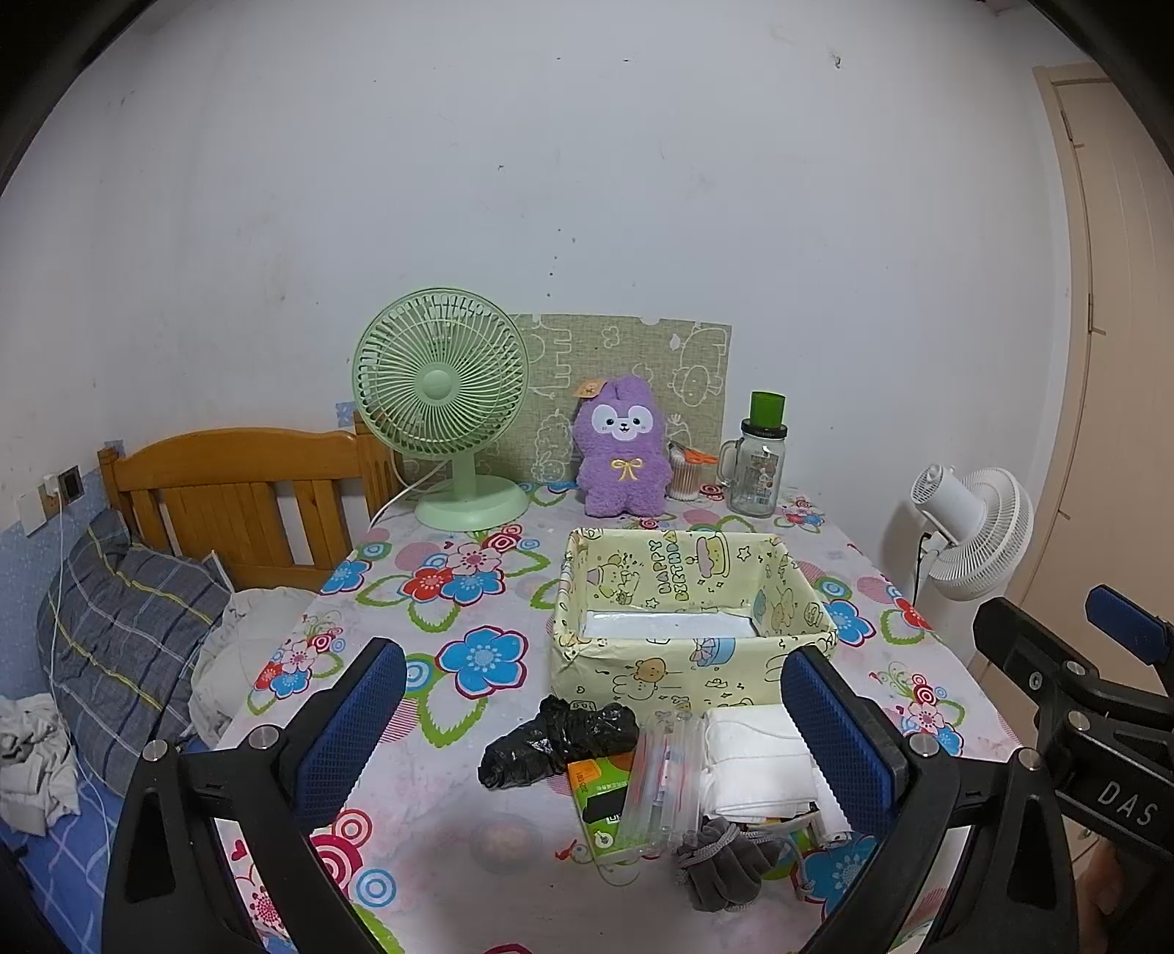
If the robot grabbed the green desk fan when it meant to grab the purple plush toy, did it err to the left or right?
left
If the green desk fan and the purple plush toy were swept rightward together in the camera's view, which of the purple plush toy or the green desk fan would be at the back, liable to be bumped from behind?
the green desk fan
